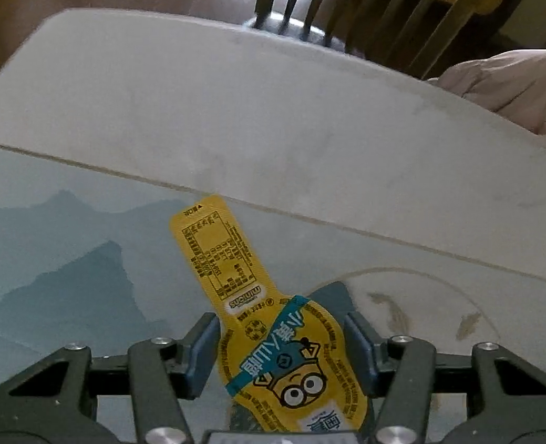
### Estimate how far from the lens the point at <319, 79> is.
Seen from the camera, the point at <319, 79> lies at a depth of 366 mm.

### Estimate how far from the lens the point at <121, 111> is.
Seen from the camera, the point at <121, 111> lies at a depth of 315 mm.

### Estimate how far from the lens the point at <10, 376> is.
Seen from the camera, the point at <10, 376> lies at a depth of 223 mm.

### Estimate how far from the lens the point at <419, 313> is.
Seen from the camera, the point at <419, 313> lies at a depth of 299 mm.

### Estimate how far from the lens the point at <415, 193> is.
Seen from the camera, the point at <415, 193> lies at a depth of 339 mm.

### Estimate how far from the lens the point at <125, 190> is.
Seen from the camera, the point at <125, 190> lies at a depth of 291 mm.

### Find the depth of the point at <139, 324>.
The camera is separated from the point at <139, 324> by 258 mm.

